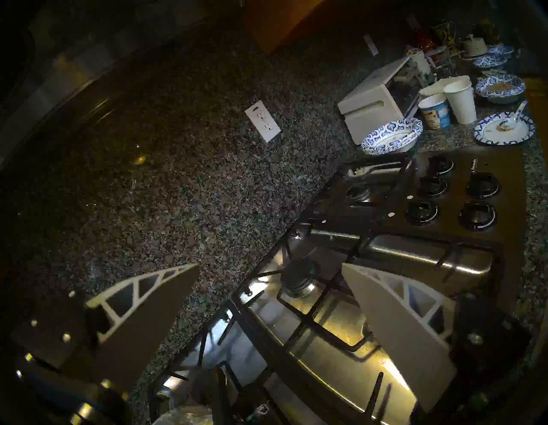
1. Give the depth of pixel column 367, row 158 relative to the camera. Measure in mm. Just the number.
615
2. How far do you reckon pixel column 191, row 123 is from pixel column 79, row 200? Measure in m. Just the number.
0.316
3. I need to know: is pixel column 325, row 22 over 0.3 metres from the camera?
Yes.
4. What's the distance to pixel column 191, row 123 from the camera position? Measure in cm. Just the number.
51.2
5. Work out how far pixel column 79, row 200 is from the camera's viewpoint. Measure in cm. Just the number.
39.5
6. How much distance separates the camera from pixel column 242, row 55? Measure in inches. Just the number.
22.3
